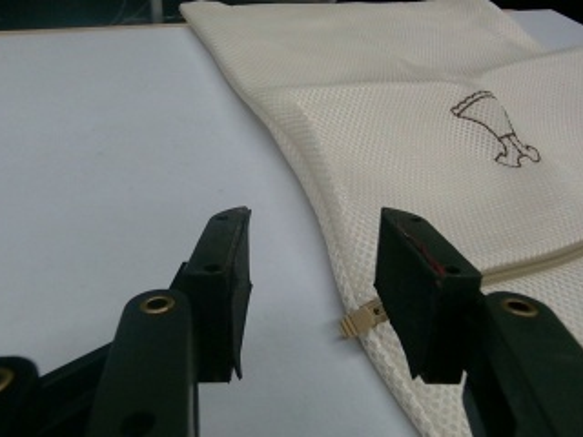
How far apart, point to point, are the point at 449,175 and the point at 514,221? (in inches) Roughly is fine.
around 2 in

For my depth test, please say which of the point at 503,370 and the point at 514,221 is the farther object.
the point at 514,221

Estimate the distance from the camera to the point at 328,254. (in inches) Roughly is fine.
around 9 in

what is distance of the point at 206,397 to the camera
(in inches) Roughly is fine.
around 6 in

